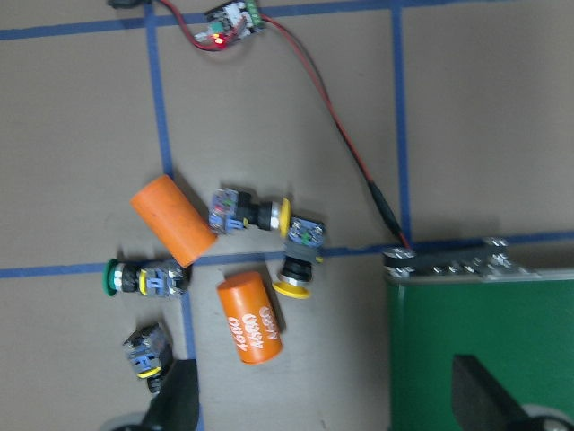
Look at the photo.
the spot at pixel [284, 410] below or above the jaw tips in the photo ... below
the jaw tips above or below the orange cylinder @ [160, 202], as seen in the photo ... below
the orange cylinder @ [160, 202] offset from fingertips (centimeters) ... left: 13.5, up: 4.5 and forward: 23.3
